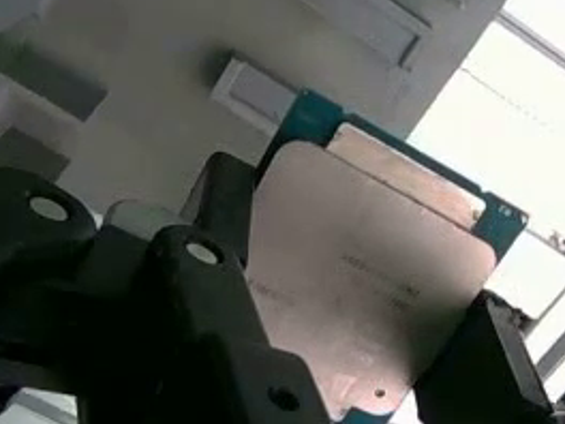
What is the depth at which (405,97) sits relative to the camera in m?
0.333

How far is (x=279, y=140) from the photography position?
137mm

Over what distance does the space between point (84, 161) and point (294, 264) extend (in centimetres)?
22.2

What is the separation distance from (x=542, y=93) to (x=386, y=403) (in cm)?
22.3

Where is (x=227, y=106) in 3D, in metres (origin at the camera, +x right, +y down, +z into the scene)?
(-0.020, -0.039, 0.325)

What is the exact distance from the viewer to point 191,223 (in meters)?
0.127

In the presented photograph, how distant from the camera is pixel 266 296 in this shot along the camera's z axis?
14.3 centimetres

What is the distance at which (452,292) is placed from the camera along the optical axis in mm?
142

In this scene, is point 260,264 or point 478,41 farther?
point 478,41

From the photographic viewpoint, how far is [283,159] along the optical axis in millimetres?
135

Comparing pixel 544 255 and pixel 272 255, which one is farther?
pixel 544 255

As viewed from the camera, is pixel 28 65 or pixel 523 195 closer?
pixel 28 65

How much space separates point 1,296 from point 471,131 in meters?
0.273

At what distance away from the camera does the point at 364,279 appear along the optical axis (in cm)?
14.2

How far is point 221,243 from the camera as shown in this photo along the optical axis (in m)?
0.113

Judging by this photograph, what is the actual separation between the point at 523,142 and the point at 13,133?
202 mm

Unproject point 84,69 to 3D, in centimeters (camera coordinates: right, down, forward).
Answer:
(-7.5, -5.4, 33.2)
